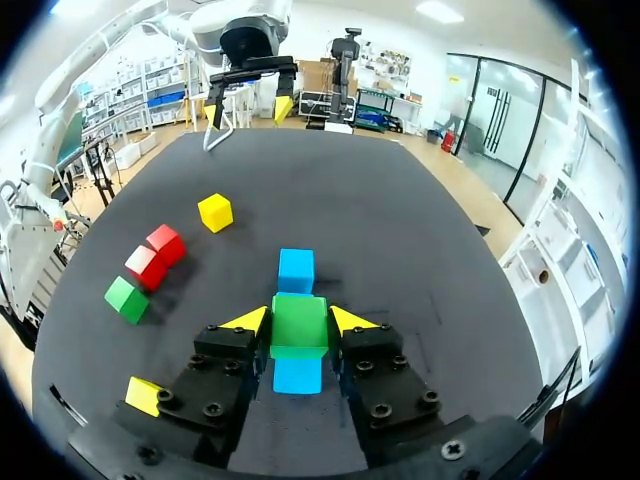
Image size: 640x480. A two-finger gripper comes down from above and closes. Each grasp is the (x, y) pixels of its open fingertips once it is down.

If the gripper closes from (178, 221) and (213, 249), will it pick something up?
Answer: No

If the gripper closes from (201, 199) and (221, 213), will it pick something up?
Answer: No

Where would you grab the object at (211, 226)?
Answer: [[192, 230], [235, 203]]

